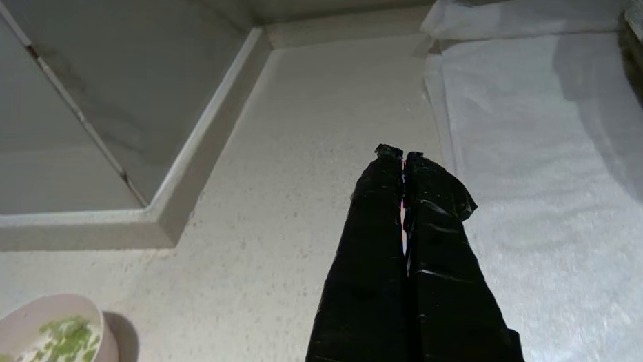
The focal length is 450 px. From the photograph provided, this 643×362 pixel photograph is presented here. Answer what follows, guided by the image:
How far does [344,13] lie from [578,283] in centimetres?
51.9

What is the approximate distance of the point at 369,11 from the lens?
0.674 m

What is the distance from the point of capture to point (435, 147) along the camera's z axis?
44.3 centimetres

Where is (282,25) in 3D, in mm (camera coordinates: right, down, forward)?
(-58, -237, 703)

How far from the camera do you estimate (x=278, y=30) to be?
0.702m

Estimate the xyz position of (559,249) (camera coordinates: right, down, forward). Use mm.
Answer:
(182, 53, 328)

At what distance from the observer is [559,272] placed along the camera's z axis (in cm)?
31.4

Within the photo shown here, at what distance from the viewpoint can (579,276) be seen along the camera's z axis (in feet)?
1.012

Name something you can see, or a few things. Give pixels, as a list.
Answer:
- counter (300, 156)

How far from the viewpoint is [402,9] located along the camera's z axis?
25.93 inches

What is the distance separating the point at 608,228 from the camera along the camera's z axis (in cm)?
33.2

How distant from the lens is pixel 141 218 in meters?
0.440
